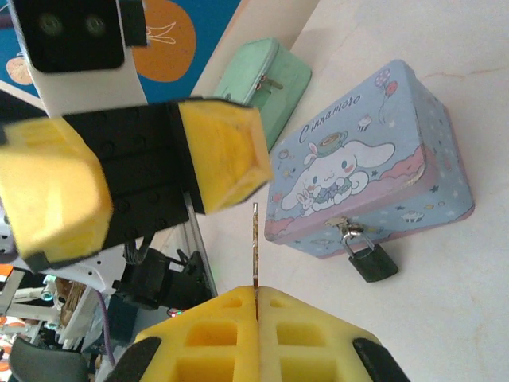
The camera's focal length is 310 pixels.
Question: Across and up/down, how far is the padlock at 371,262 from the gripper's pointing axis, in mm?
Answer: Go 100 millimeters to the right and 103 millimeters down.

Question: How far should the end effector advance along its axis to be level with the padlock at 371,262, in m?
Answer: 0.145 meters.

